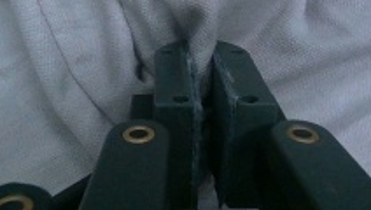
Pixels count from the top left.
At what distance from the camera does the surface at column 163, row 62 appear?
9.2 centimeters

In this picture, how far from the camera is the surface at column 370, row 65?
10.6 centimeters

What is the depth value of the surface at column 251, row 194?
8.3 centimeters

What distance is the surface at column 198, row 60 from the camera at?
9.9 centimeters

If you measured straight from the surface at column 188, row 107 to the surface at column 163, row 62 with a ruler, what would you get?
1.9 centimeters

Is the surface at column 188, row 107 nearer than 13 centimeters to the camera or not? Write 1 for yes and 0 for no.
1

